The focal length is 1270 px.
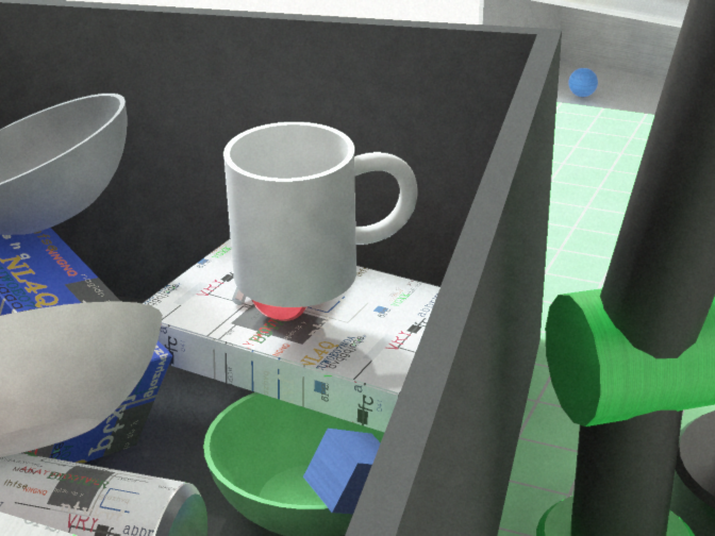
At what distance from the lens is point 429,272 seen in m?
0.862

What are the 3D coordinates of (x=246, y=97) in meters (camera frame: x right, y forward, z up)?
(-0.073, 0.835, 0.113)

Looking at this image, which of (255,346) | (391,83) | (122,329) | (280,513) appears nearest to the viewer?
(122,329)

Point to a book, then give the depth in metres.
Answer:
(304, 352), 0.716 metres

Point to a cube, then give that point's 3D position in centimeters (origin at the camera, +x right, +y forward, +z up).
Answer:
(342, 468), at (-0.8, 61.8, -9.8)

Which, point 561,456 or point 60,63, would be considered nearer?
point 561,456

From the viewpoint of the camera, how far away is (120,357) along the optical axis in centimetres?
52.2

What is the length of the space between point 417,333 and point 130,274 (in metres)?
0.274

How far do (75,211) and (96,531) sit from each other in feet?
0.861

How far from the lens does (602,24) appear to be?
72.70 inches

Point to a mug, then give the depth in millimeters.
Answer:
(302, 216), 660 millimeters

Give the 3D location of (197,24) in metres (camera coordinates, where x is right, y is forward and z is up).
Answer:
(-0.104, 0.820, 0.158)

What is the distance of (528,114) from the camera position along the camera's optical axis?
2.125 ft

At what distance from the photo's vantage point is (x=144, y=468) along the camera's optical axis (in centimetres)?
74.3

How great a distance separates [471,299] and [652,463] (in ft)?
0.560

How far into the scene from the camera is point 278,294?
68.6cm

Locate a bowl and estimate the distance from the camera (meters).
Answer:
[11, 380], 0.491 meters

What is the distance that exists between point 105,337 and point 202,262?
301 mm

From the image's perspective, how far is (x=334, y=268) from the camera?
687 mm

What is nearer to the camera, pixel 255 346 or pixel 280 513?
pixel 280 513

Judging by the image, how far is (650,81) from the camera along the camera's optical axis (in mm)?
1815
